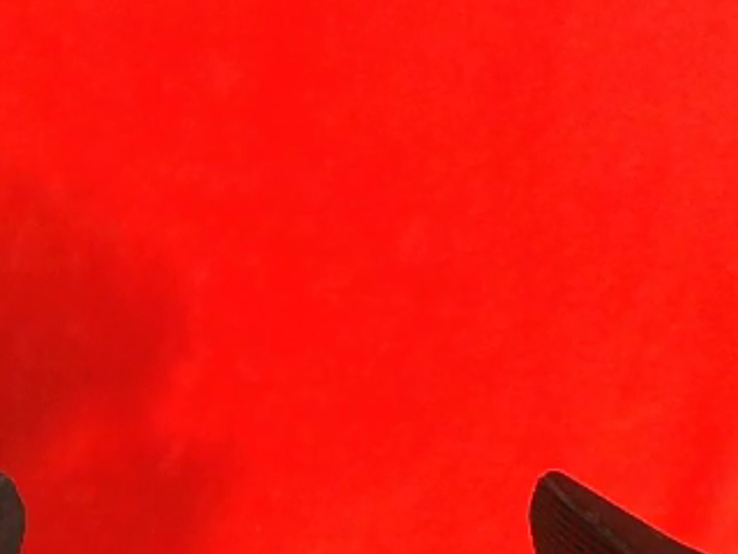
### Give an estimate of the distance between pixel (704, 432) and pixel (656, 229). Measure in mm. Digits only.
77

### How far off is pixel (656, 229) from whoever took this picture in mm? Digits only.
269

### Please estimate how far pixel (303, 492) lies from pixel (74, 12). Measure in mm. Digits only.
119

### Report the depth value at pixel (358, 40). Measure in mm. Digits only.
207

